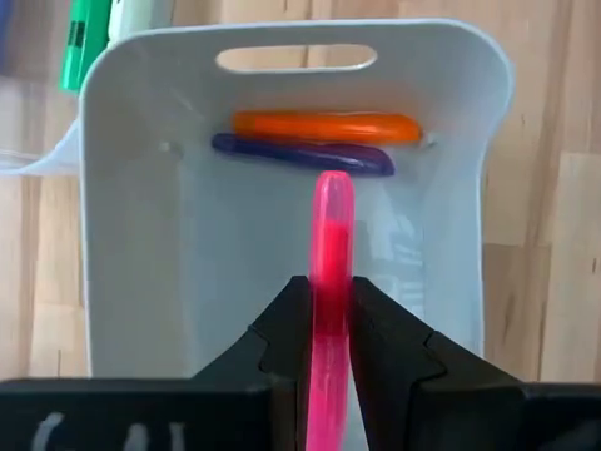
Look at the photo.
- Along the viewing direction, how far away is the surface at [61, 95]?
Options: 3.7 in | 8.3 in | 5.6 in | 12.4 in
- 8.3 in
- how far is the pink marker near [331, 226] from the surface at [422, 267] in real life
Options: 16.1 in | 4.8 in | 2.6 in | 8.8 in
- 4.8 in
- Let me know the depth of the purple marker near [302, 153].
Options: 15.2 in | 7.8 in
- 7.8 in
- Nearer to camera: the pink marker near [331, 226], or the surface at [115, 119]?
Options: the pink marker near [331, 226] | the surface at [115, 119]
- the pink marker near [331, 226]
- Which one's further back, the surface at [143, 366] or the surface at [316, 318]?
Options: the surface at [143, 366] | the surface at [316, 318]
- the surface at [143, 366]
- Depth estimate for the orange marker near [326, 128], please.
Options: 7.8 in | 11.5 in
- 7.8 in
- Find the depth of the surface at [347, 296].
Options: 3.9 in | 8.5 in
- 3.9 in
